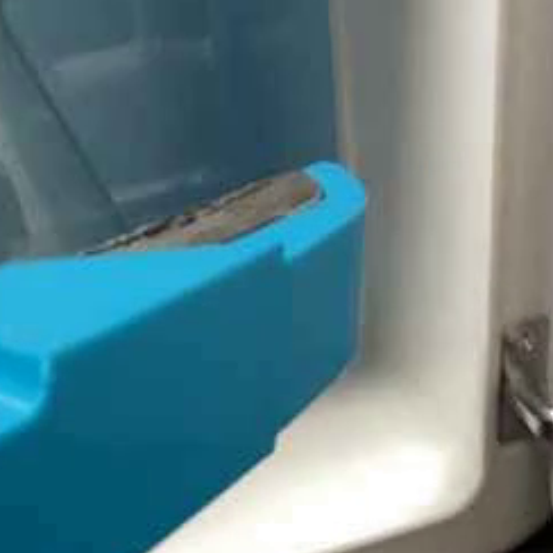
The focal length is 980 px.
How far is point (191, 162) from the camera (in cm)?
37.0
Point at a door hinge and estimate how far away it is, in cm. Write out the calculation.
Position in the image: (542, 415)
Endpoints: (546, 443), (550, 320)
Size in the image = √((550 - 546)² + (443 - 320)²) = 123 px
Real size ≈ 2.8 cm
Depth = focal length · real size / size in the image = 980 · 2.8 / 123 = 22.3 cm
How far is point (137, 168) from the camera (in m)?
0.371
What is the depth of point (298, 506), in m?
0.252
